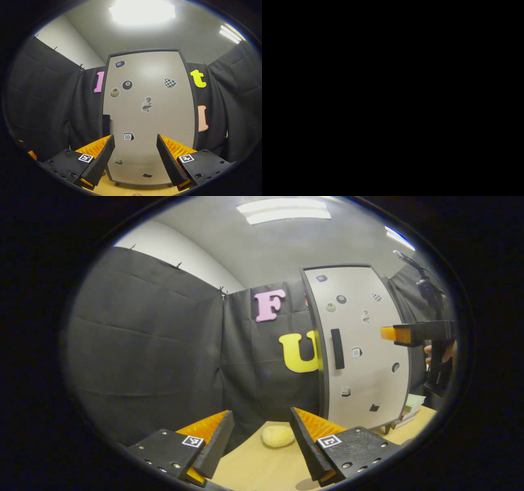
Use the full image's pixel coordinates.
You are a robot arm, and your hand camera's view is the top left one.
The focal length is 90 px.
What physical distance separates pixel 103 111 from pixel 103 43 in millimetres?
2340

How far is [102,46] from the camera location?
75.96 inches

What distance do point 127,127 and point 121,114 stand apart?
6.1cm

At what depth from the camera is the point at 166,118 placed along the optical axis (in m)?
0.275

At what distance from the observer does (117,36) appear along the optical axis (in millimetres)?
1575

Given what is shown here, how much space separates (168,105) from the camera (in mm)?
286

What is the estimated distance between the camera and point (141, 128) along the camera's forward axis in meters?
0.288

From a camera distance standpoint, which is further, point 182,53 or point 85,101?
point 85,101

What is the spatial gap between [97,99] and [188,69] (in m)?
0.845

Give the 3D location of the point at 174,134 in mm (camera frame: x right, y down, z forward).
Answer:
(149, 144, 250)

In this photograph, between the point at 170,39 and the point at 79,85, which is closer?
the point at 79,85

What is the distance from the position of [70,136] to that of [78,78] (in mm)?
948

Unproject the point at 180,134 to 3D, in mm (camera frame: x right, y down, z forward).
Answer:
(172, 145, 243)

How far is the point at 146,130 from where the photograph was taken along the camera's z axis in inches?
11.07

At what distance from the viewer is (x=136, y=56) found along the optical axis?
38.4 centimetres

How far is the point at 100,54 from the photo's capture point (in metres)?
2.317

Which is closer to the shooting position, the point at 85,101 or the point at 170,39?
the point at 85,101
